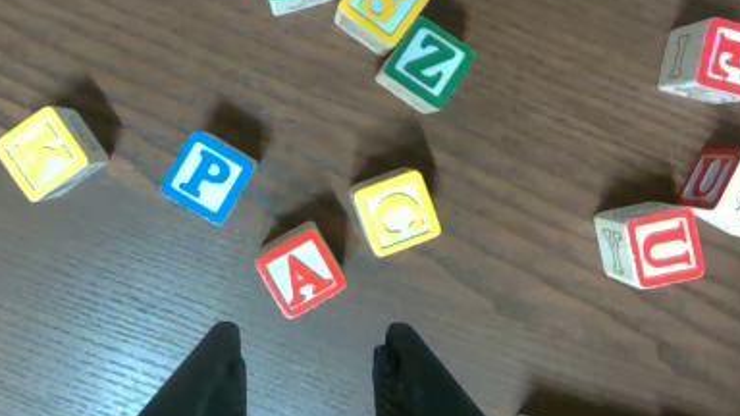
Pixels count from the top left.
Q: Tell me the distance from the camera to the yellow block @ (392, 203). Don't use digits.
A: Two hundred sixty-four millimetres
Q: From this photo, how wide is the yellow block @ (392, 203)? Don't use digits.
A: Thirty-two millimetres
